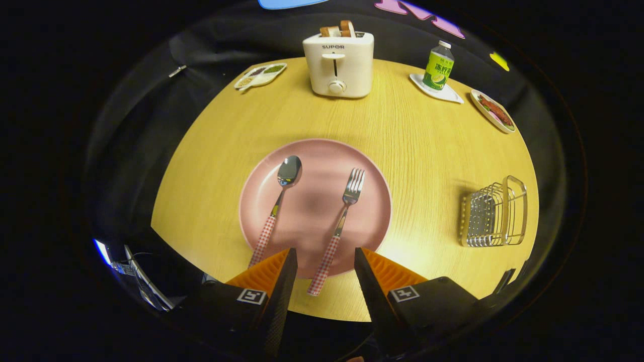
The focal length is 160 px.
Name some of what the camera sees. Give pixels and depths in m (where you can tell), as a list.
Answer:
- steel fork [338, 231]: 0.215 m
- matching steel spoon [278, 203]: 0.237 m
- silver wire cutlery holder [495, 213]
- round pink plate [375, 201]: 0.222 m
- round wooden table [427, 151]: 0.249 m

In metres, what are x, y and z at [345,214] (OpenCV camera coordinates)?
(0.026, 0.042, 0.223)

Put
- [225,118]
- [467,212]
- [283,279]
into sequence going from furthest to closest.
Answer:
1. [225,118]
2. [467,212]
3. [283,279]

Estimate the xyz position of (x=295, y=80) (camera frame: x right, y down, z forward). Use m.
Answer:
(-0.090, -0.360, 0.378)

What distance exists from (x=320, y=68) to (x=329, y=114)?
0.388 feet

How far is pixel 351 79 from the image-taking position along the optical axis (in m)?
0.252

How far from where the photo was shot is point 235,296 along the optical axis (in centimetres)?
5.9

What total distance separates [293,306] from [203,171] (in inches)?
14.29

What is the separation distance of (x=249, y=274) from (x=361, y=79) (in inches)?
14.80

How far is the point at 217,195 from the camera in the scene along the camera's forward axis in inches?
10.71

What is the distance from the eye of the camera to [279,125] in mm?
309

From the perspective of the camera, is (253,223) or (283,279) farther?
(253,223)

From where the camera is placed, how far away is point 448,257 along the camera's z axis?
0.609 ft

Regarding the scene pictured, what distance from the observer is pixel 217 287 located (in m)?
0.062

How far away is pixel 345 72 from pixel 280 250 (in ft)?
1.206

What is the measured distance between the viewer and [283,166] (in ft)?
0.833

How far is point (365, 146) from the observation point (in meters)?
0.268

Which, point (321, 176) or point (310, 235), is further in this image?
point (321, 176)
